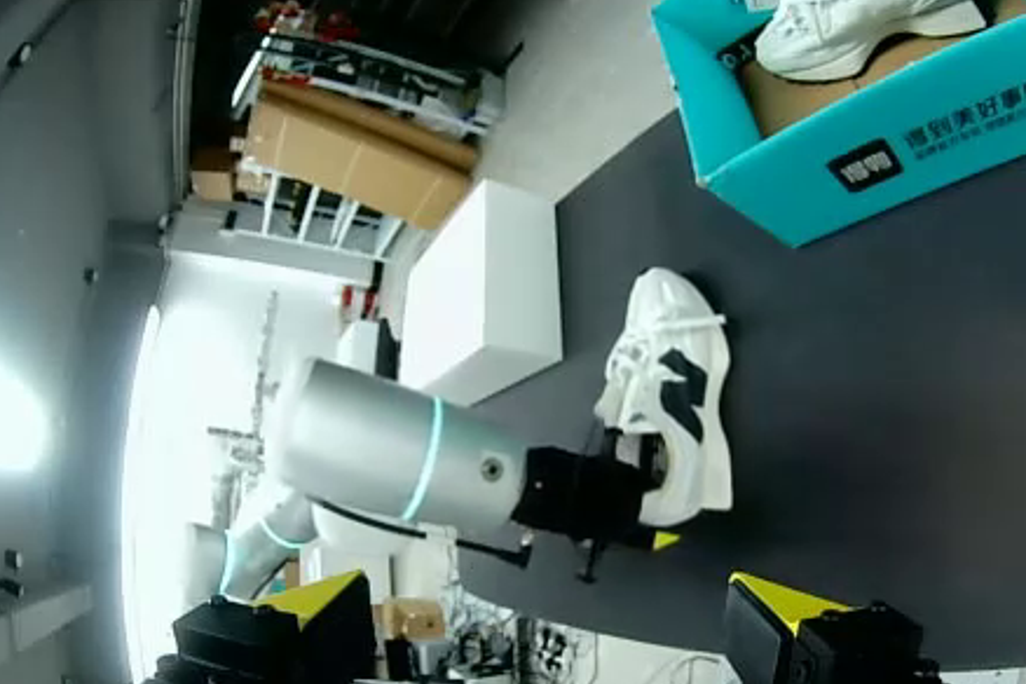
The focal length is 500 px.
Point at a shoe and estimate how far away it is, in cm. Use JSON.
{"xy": [671, 357], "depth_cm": 49.9}
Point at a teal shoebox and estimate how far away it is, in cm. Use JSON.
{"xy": [910, 153], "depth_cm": 27.6}
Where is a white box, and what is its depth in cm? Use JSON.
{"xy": [483, 333], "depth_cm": 69.1}
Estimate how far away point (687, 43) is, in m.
0.444
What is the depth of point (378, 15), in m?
2.956
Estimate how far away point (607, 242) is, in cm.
70.6
